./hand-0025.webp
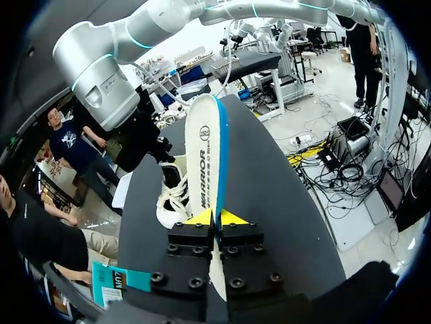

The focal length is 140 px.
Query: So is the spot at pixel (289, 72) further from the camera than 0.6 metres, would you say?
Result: Yep
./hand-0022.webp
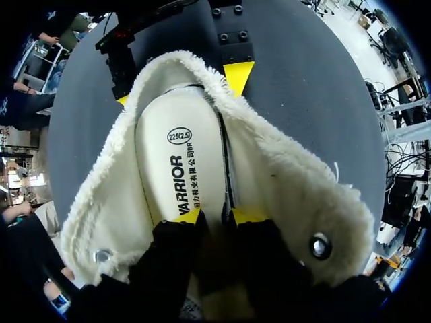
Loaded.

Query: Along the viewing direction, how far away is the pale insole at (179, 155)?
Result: 0.10 metres
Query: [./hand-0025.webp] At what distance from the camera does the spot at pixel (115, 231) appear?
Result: 1.63 metres
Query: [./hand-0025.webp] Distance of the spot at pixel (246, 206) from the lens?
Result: 0.33 metres
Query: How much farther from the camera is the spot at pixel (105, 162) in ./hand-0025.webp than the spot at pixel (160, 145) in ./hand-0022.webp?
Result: 1.43 metres
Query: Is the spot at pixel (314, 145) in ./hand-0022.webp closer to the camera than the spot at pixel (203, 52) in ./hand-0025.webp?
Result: Yep
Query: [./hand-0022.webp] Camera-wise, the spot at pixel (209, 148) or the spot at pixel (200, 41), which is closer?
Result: The spot at pixel (209, 148)
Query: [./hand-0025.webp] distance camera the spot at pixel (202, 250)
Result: 0.07 metres
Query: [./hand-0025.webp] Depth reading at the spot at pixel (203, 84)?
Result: 1.48 metres
